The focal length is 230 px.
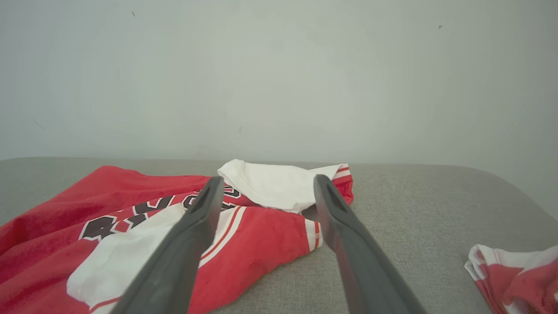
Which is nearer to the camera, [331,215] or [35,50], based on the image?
[331,215]

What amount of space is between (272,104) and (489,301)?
0.47m

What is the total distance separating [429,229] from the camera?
24.9cm

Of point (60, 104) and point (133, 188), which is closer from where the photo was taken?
point (133, 188)

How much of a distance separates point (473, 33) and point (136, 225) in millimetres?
610

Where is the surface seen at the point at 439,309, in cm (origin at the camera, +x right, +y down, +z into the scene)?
(13.3, 12.6, 17.3)

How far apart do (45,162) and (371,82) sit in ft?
2.28

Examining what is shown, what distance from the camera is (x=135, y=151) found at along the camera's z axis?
2.031 ft

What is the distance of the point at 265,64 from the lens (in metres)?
0.49

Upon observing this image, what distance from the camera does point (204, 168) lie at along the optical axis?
0.41 m

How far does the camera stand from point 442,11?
406 millimetres

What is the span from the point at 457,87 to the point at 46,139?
1.06m

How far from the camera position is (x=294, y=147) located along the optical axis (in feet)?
1.84

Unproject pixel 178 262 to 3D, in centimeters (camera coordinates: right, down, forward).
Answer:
(-3.1, 3.3, 6.6)

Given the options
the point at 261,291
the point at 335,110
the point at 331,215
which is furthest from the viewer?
the point at 335,110

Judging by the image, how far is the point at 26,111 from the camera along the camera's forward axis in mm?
605

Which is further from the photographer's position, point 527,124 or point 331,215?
point 527,124

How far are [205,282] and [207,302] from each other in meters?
0.01

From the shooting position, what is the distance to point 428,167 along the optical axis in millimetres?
394

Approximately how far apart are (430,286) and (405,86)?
39.7 cm

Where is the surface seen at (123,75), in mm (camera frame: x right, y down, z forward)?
(-362, -190, 532)

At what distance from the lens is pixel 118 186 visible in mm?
312

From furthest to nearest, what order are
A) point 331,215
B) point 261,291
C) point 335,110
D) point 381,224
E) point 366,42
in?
point 335,110, point 366,42, point 381,224, point 261,291, point 331,215
